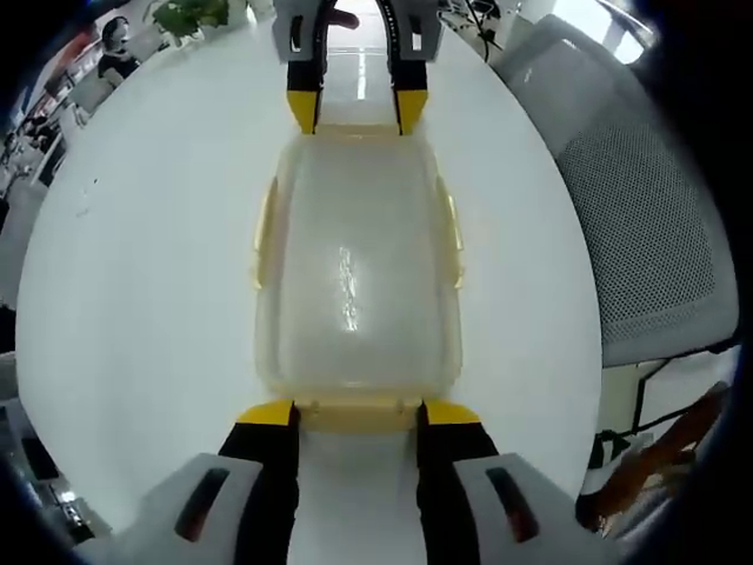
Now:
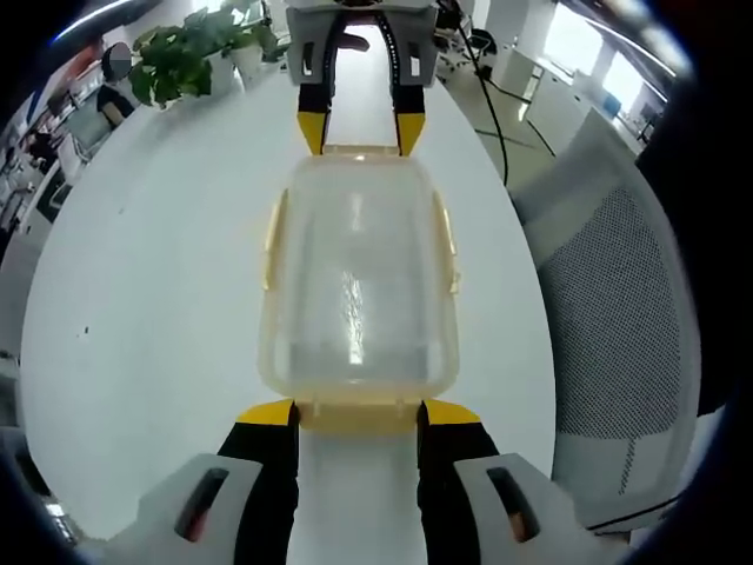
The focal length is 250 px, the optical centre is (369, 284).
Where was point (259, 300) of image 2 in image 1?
[276, 92]
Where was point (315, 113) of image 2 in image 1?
moved
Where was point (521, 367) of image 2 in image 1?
[518, 142]
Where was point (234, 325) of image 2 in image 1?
[251, 107]
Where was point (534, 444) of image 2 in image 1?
[557, 213]
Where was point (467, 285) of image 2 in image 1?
[454, 88]
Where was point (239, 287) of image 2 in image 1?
[260, 90]
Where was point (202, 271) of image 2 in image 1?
[227, 93]
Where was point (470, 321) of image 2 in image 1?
[459, 103]
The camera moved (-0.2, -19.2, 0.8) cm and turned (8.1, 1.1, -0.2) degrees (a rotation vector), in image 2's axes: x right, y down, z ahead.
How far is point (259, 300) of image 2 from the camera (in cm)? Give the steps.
Match in image 1: (276, 92)
Lens distortion: too large to triangulate
Estimated depth ≈ 21.1 cm
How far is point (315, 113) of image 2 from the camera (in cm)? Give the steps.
Match in image 1: it moved, so can't triangulate
Estimated depth ≈ 14.9 cm
